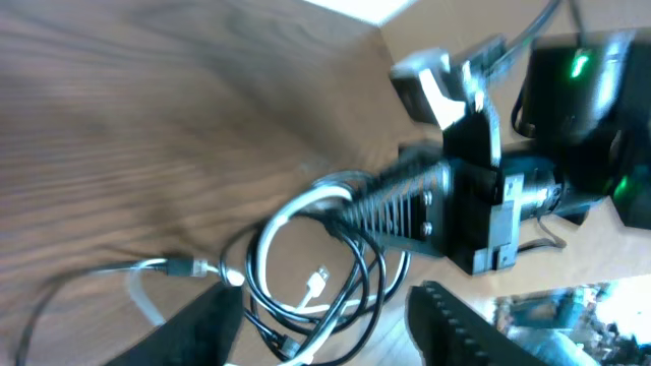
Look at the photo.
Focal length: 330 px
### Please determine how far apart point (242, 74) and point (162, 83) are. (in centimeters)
11.8 cm

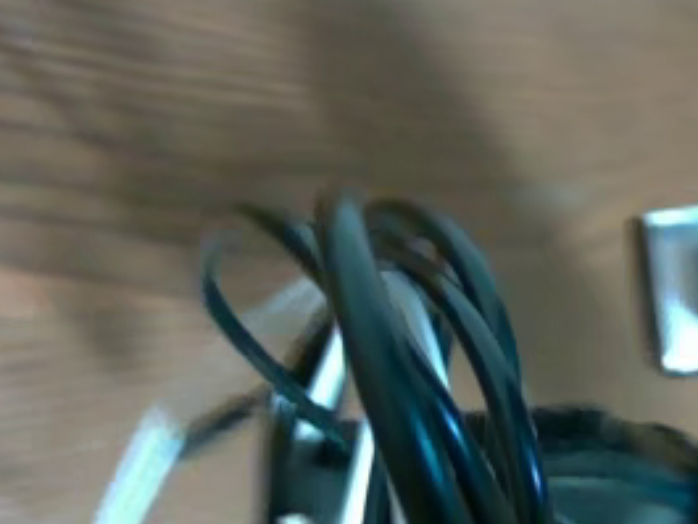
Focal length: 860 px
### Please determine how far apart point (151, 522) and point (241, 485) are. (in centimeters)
3.8 cm

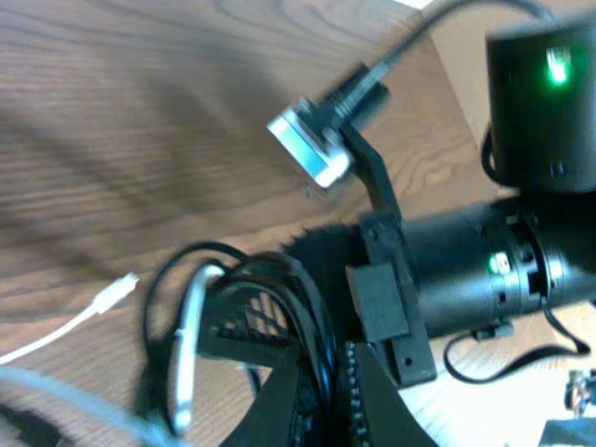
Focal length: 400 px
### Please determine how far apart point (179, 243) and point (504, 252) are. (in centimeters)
23.9 cm

